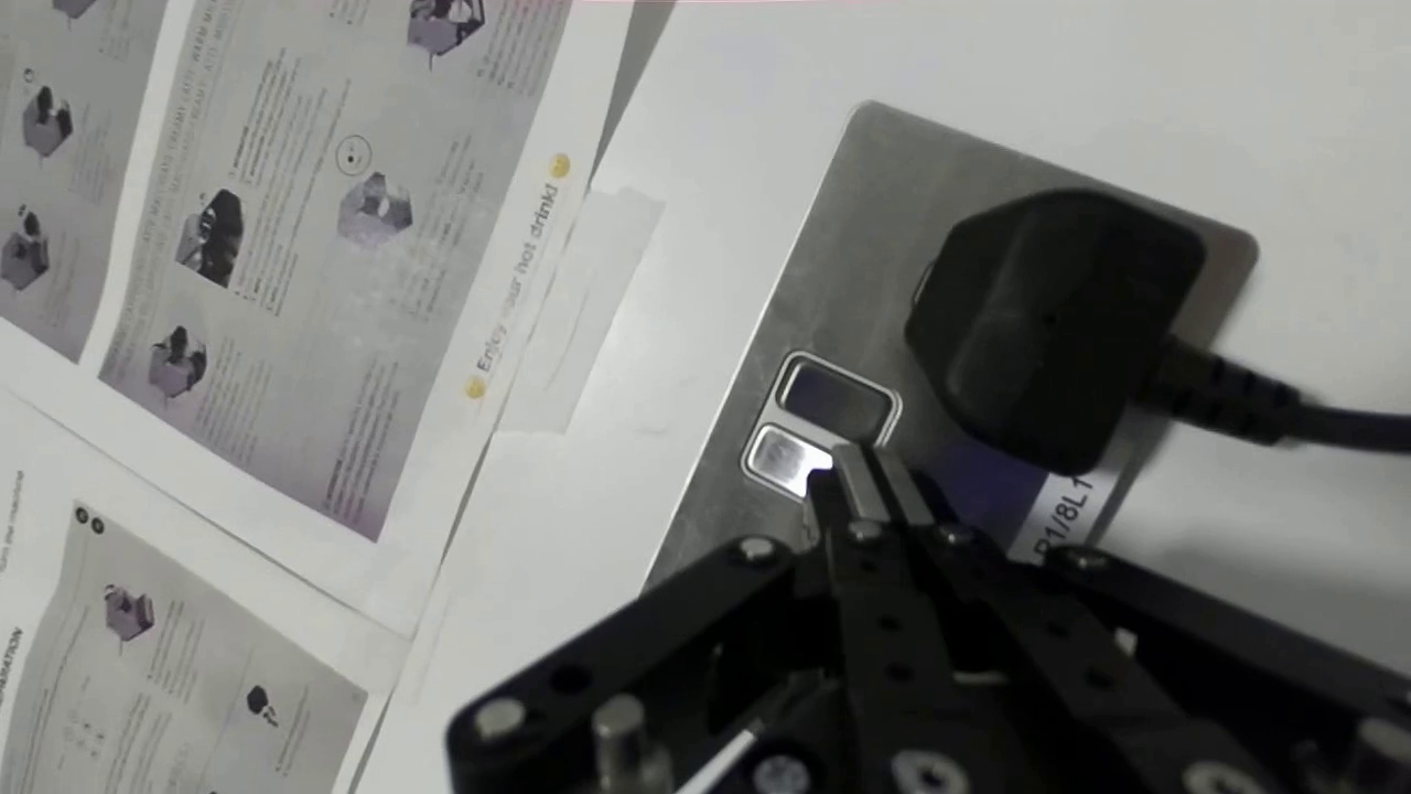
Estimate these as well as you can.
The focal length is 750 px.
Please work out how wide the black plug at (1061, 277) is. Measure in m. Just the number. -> 0.044
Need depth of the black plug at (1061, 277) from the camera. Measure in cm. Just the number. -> 13.7
